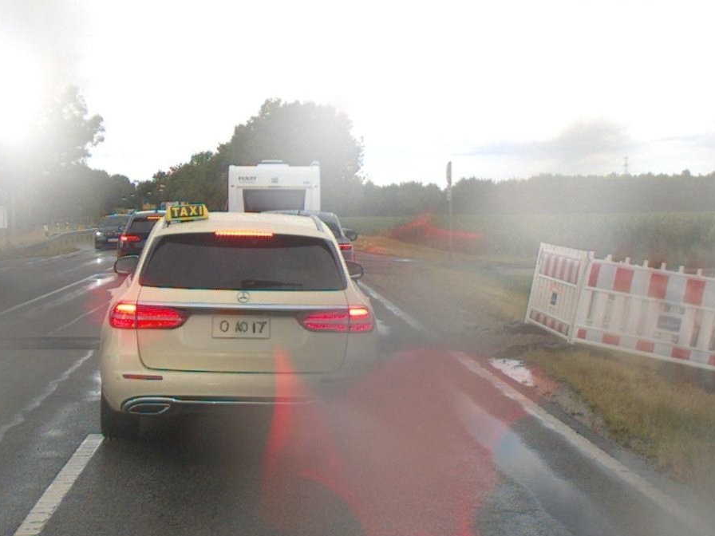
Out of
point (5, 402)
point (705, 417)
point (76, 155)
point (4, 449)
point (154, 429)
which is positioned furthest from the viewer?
point (76, 155)

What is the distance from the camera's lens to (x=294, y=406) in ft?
24.9

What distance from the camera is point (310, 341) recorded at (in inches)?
301

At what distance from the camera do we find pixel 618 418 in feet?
31.8

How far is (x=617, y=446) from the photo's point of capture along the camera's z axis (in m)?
8.67

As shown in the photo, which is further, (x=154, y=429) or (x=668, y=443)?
(x=668, y=443)

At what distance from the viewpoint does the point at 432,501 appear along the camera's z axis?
23.0ft

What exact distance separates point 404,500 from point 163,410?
1.47 meters

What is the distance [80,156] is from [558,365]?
68.4m

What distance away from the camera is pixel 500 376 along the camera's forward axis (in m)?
12.1

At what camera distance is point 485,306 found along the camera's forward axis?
2202cm

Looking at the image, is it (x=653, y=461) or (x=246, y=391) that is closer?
(x=246, y=391)

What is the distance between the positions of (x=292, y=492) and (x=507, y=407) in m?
3.22

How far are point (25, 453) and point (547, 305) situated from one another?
9.15 meters

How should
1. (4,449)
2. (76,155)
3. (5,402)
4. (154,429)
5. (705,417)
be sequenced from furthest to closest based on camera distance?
(76,155) > (5,402) > (705,417) > (4,449) > (154,429)

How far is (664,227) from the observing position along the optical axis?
156 feet

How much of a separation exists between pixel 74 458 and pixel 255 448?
46.0 inches

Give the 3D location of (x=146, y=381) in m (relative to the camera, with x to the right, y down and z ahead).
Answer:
(-1.23, 0.63, 7.46)

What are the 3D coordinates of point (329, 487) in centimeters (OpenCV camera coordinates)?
(-17, 120, 743)

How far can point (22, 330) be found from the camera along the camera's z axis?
1649 cm

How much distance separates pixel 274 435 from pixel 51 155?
7376 cm

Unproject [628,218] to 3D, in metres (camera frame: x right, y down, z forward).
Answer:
(9.88, -1.73, 47.94)

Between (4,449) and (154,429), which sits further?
(4,449)
